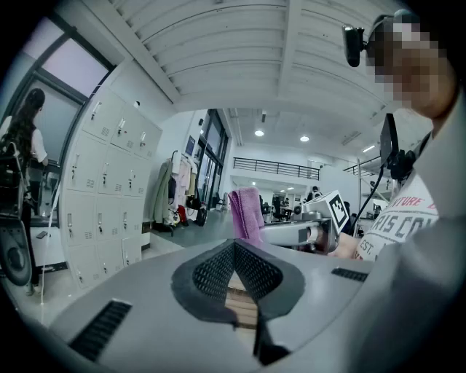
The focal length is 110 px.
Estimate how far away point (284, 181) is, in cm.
591.5
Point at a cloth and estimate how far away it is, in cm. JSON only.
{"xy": [246, 213], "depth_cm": 14.6}
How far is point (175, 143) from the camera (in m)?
2.15
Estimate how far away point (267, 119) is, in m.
4.71
